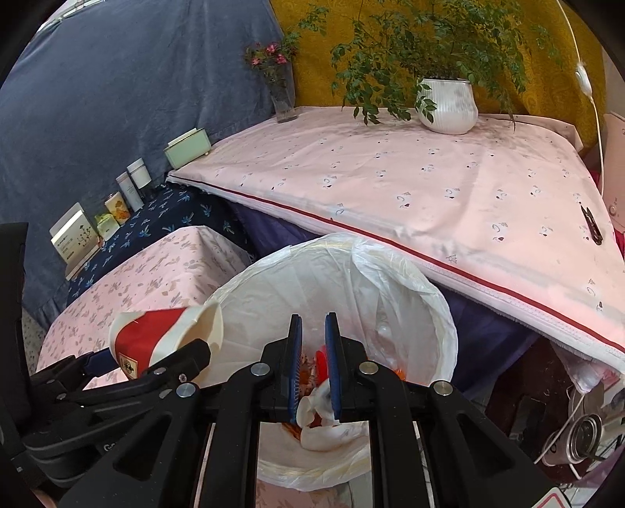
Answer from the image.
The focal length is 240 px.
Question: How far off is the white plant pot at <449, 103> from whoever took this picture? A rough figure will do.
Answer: About 38 centimetres from the camera.

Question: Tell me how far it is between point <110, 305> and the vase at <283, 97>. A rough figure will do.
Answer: Somewhere around 103 centimetres.

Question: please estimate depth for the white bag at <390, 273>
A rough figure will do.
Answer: Its depth is about 24 centimetres.

